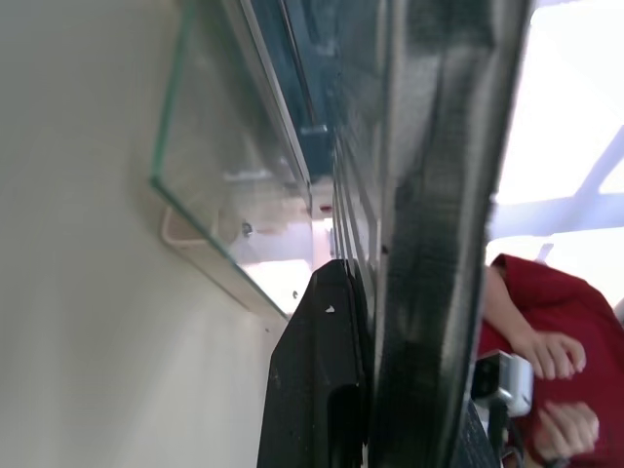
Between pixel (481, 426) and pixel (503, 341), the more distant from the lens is pixel (503, 341).
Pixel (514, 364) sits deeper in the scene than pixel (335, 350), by 23.5cm.
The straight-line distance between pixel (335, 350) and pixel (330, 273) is 2.3cm.
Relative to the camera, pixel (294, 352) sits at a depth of 6.5cm.
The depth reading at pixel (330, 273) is 8.4cm.
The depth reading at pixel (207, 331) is 21.7cm.
